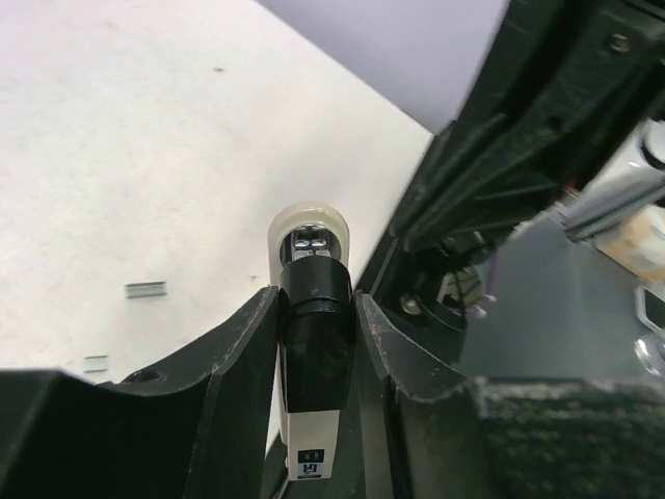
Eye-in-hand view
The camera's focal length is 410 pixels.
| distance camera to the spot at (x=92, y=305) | 0.38 meters. |
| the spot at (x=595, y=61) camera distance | 0.15 meters. |
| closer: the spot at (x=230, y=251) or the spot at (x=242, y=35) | The spot at (x=230, y=251). |
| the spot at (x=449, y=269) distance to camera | 0.53 meters. |
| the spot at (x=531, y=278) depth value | 0.65 meters. |
